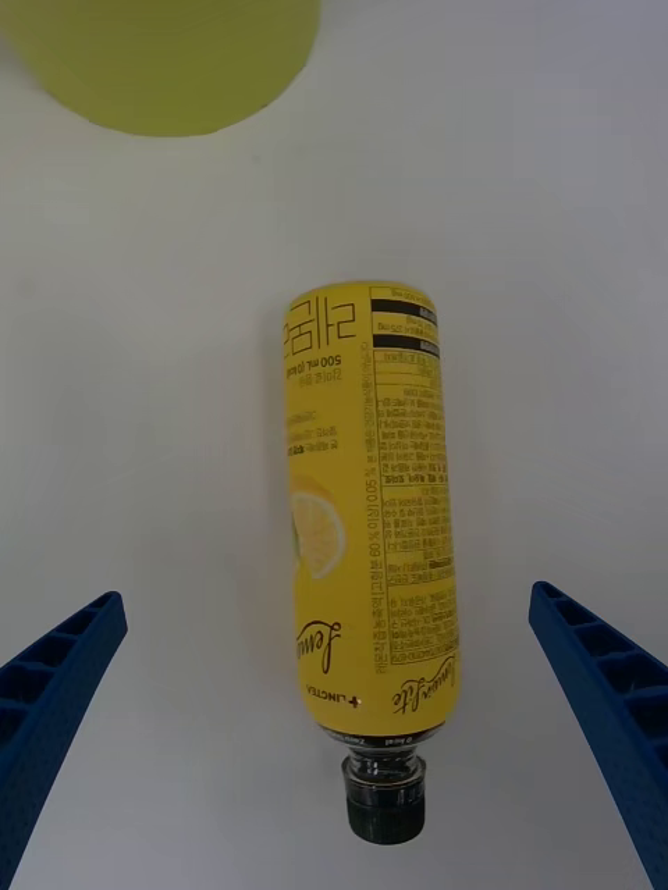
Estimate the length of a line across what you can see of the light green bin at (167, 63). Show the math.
Physical size: about 13.1 cm
Opposite edges: (27, 68), (302, 68)
Apparent size = 302 - 27 = 275 px
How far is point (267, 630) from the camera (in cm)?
24.2
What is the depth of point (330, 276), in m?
0.264
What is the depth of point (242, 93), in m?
0.257
